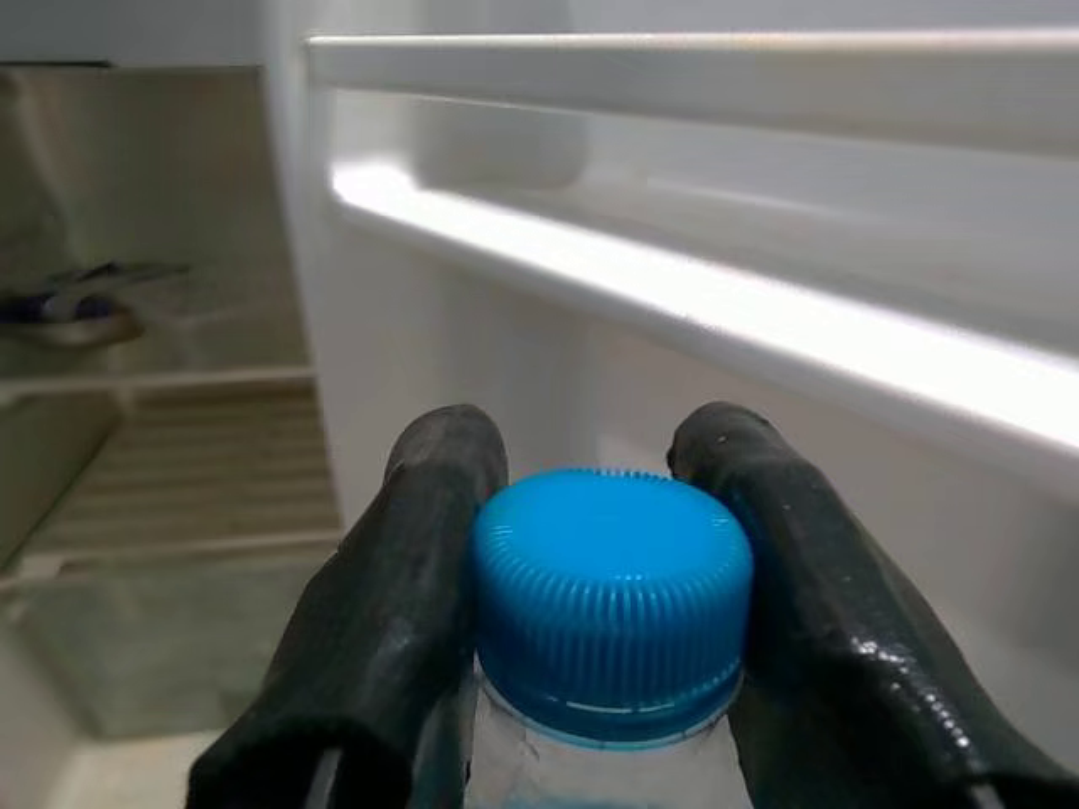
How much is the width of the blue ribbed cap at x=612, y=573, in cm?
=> 2.6 centimetres.
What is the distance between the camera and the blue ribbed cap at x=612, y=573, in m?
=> 0.062 metres.
